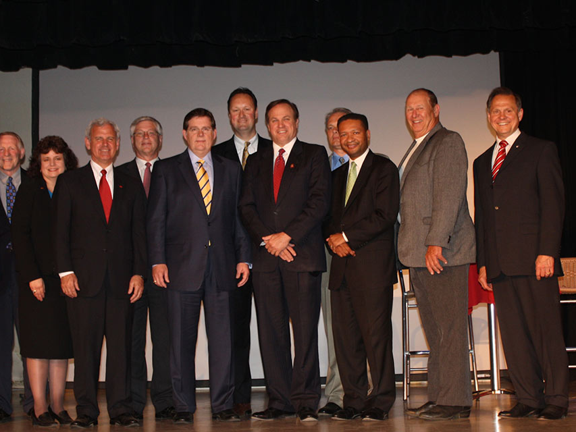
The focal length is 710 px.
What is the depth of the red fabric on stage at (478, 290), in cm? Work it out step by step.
Opposite edges: (471, 263), (471, 313)
Actual size: about 34.9 cm
Size in pixels = 313 - 263 = 50 px
Depth = focal length * actual size / size in pixels = 710 * 34.9 / 50 = 495.6 cm
